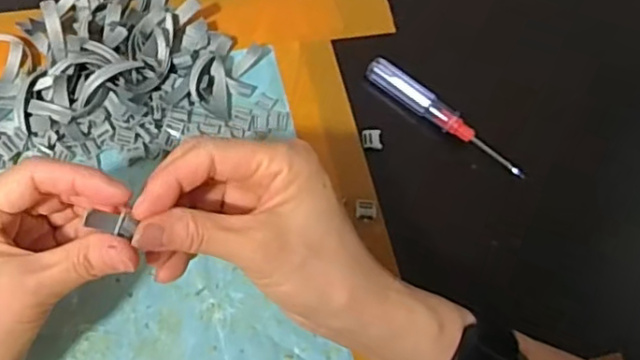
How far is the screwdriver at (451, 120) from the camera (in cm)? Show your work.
Opposite edges: (368, 65), (523, 174)
Actual size across the line of sight ≈ 12.6 cm
Apparent size = √((523 - 368)² + (174 - 65)²) = 189 px
Focal length ≈ 630 px
Distance from the camera = focal length × actual size / apparent size = 630 × 12.6 / 189 = 42.0 cm
